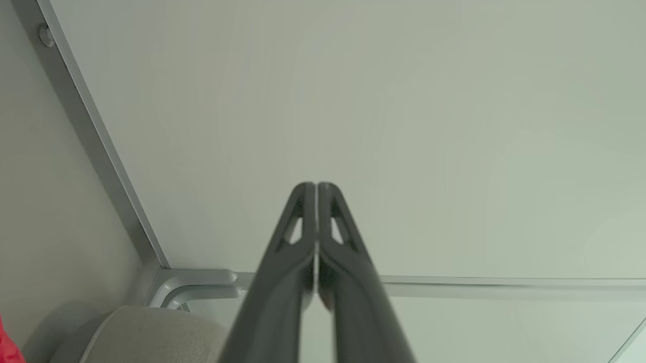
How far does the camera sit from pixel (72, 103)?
68.3 cm
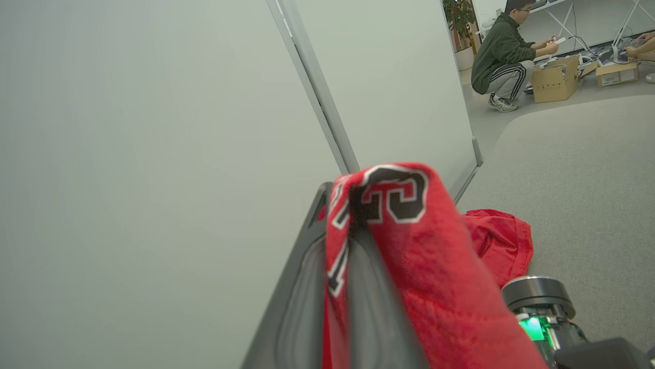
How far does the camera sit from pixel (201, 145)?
47.3 cm
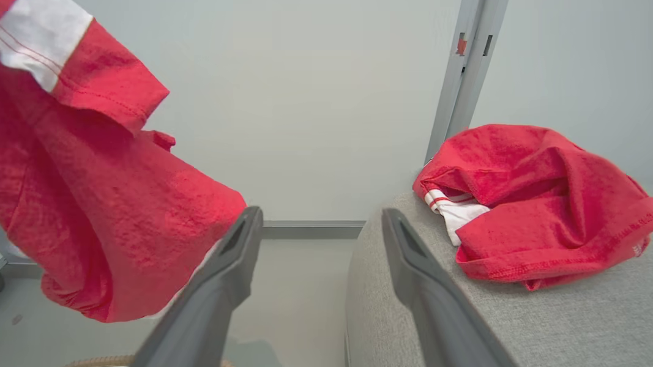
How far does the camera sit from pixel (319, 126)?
62.6 cm
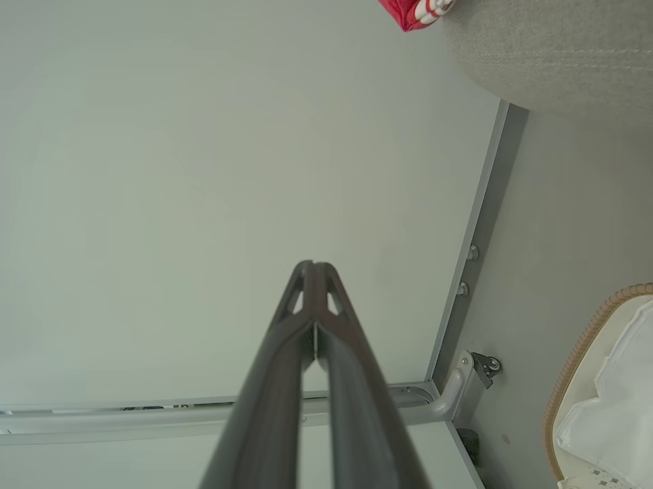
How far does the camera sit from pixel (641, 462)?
39.6 cm
